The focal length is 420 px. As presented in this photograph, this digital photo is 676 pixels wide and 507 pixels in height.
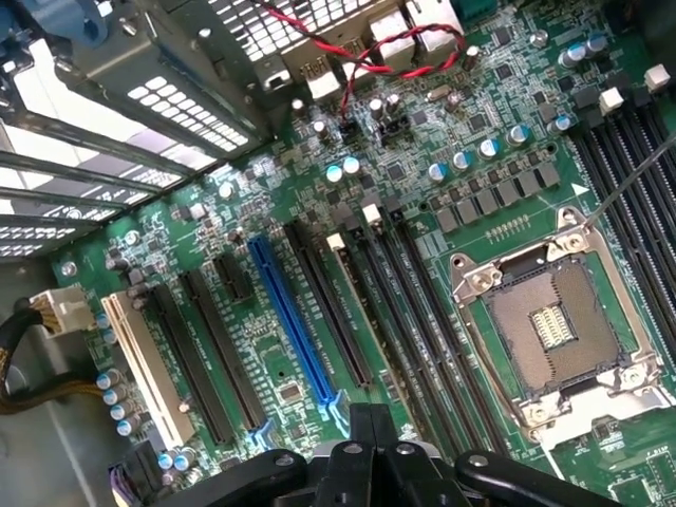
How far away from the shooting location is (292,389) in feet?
0.72

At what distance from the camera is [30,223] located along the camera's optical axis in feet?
0.61

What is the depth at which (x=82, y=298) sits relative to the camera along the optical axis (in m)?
0.23

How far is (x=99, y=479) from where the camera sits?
0.694ft

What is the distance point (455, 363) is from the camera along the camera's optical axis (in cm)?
20.6

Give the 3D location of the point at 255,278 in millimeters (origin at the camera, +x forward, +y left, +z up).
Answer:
(221, 44, -11)

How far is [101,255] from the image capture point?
0.23 metres

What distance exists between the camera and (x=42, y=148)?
13.5 centimetres

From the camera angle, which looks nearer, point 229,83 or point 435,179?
point 229,83

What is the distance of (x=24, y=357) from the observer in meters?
0.20

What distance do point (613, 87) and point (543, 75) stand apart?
0.03 metres

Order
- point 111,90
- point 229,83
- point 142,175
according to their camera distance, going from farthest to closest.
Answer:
point 142,175 > point 229,83 > point 111,90

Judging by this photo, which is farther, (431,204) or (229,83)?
(431,204)

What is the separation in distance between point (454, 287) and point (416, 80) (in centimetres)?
10.5

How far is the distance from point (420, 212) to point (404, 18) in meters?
0.09

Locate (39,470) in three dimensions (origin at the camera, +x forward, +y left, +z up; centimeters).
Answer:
(18.7, 13.5, -9.7)

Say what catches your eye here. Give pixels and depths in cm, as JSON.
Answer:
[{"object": "open CPU socket", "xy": [556, 329], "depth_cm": 20.4}]

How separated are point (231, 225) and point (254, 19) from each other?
10.3cm
